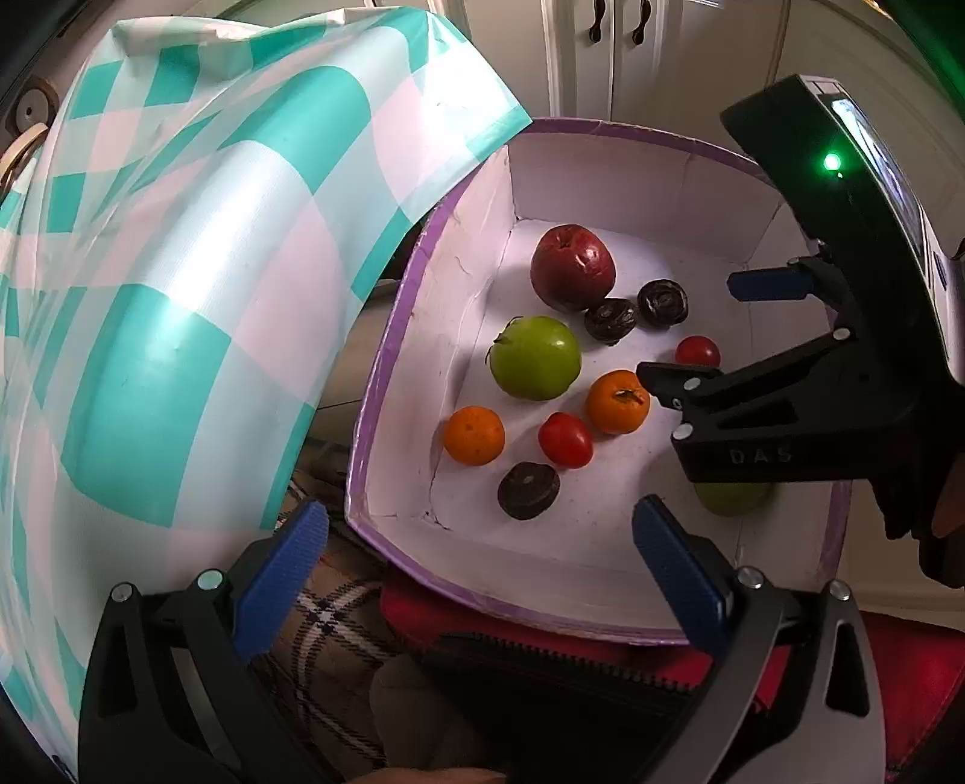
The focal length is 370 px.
gripper opening for the green fruit:
5.7 cm
distance camera to the red apple:
24.4 cm
